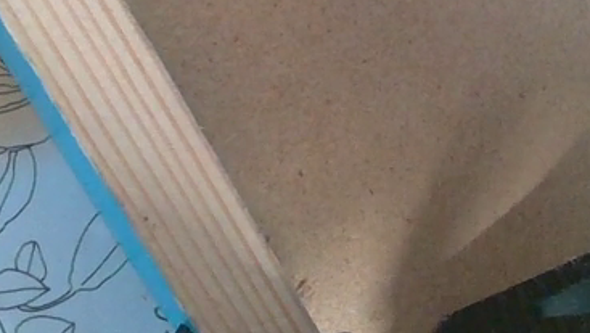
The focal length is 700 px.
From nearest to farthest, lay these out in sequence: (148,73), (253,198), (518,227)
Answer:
(148,73) → (253,198) → (518,227)

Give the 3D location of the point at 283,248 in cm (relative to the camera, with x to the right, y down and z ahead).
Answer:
(-0.2, 1.3, 11.3)

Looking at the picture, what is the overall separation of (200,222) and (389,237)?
41mm

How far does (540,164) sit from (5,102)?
9.6 centimetres

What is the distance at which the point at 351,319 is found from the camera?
119 millimetres

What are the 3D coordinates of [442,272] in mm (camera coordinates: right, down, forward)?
(26, 19, 126)

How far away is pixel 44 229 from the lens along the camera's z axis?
10.0 cm

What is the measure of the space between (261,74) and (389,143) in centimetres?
2.6

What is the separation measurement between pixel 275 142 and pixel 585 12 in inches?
2.79

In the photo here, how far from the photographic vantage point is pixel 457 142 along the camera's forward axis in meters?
0.126

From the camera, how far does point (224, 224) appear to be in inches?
3.66

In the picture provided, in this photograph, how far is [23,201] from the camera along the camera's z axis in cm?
9.9

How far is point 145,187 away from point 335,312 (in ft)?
0.147

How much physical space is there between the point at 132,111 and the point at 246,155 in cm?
2.6

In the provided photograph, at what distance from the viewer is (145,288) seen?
0.108 metres

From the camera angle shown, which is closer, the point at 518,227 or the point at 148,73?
the point at 148,73

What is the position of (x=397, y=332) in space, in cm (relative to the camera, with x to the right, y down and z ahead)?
(1.7, 2.8, 12.3)

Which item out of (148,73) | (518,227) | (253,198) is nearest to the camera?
(148,73)

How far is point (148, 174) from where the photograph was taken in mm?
88

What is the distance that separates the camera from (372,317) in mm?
121

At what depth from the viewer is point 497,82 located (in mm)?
129
